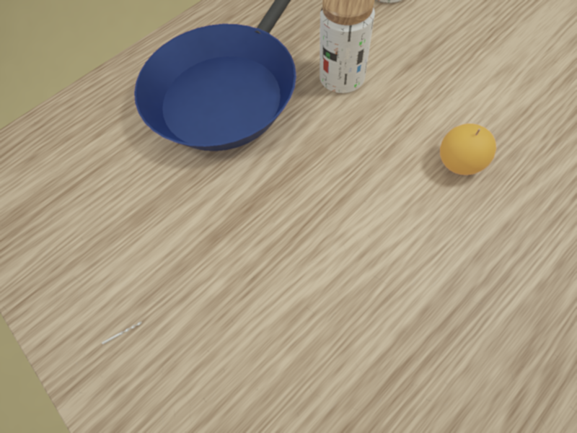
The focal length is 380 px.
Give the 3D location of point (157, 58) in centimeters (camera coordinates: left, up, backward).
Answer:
(20.5, 24.8, -58.9)

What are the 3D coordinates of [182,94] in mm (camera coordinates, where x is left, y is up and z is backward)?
(170, 195, -599)

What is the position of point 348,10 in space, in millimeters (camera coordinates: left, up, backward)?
(-74, 255, -466)

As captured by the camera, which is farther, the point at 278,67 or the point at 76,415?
the point at 278,67

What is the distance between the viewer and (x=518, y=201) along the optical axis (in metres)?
0.484

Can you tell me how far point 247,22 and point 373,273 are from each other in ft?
1.634

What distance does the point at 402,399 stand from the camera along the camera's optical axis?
0.396 metres

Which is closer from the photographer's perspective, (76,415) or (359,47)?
(76,415)

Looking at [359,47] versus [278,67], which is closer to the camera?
[359,47]

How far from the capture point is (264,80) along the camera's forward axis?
1.967ft

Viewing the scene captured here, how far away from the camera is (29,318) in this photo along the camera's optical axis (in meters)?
0.461

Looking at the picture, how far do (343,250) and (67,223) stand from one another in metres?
0.377

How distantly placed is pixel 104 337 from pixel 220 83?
40.5 centimetres

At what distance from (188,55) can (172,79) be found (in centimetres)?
4.9

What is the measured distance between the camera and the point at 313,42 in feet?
2.083

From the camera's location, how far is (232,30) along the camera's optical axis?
1.986 ft

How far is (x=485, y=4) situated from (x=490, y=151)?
0.353 metres

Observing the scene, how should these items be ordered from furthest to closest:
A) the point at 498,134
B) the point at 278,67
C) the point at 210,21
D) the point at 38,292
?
the point at 210,21
the point at 278,67
the point at 498,134
the point at 38,292

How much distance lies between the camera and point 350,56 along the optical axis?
20.22 inches

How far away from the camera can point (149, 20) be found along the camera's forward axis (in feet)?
6.697

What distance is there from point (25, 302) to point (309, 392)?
0.367m

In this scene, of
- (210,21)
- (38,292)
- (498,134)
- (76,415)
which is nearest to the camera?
(76,415)

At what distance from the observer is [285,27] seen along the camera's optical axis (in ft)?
2.149
